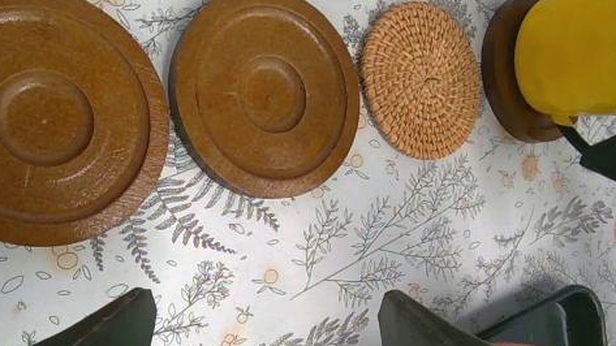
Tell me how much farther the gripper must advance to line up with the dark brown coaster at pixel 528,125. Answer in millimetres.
212 mm
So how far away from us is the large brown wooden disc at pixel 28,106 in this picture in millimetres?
214 mm
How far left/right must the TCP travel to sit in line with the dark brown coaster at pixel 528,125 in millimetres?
right by 185 mm
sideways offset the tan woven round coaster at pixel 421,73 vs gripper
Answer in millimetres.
right by 94 mm
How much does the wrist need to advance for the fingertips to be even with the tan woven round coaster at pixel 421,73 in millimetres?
201 mm
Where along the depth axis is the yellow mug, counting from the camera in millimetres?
292 mm
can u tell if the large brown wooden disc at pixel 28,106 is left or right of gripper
left
